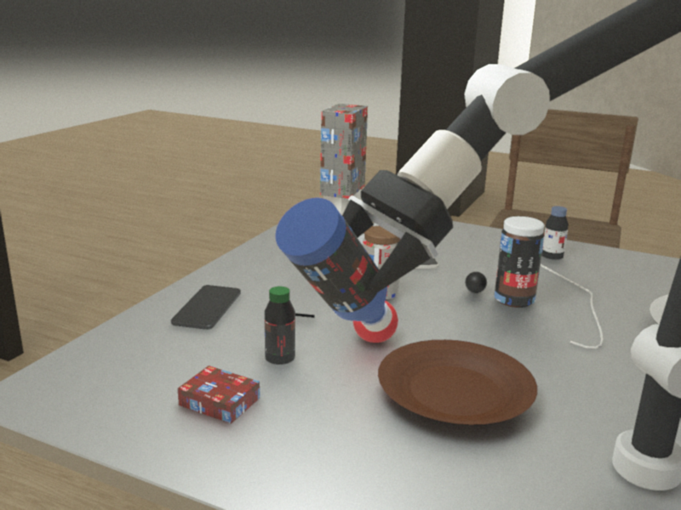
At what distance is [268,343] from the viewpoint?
3.322 feet

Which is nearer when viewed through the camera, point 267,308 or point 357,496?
point 357,496

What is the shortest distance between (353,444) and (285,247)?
378 mm

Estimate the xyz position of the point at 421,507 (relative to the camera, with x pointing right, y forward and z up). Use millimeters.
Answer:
(88, 749, -273)

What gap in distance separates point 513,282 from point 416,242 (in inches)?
25.54

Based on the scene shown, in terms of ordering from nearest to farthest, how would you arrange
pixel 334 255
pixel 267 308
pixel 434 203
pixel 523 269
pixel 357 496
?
pixel 334 255 → pixel 434 203 → pixel 357 496 → pixel 267 308 → pixel 523 269

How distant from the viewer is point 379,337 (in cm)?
106.0

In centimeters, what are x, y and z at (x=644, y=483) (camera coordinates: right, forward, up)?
(34.2, 78.0, -25.7)

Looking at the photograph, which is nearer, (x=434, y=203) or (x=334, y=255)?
(x=334, y=255)

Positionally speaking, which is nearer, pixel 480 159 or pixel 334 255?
pixel 334 255

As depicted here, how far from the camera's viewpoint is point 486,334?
1.122 metres

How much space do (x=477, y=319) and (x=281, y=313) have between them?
366mm

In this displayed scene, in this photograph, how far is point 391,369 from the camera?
0.982m

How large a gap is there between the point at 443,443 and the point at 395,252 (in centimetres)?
35.4

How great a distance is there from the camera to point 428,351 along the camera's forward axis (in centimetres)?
103.5

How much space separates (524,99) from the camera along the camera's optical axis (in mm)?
635

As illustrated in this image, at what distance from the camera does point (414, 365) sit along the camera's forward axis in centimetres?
101.0

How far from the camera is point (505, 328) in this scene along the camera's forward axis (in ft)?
3.751

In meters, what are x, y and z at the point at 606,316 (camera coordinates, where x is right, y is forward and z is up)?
(0.458, 1.194, -0.106)

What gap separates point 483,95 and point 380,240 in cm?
55.2

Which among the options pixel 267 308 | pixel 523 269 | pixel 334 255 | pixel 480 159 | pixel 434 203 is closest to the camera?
pixel 334 255

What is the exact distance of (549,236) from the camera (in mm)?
1424

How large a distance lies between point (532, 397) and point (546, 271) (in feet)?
1.675
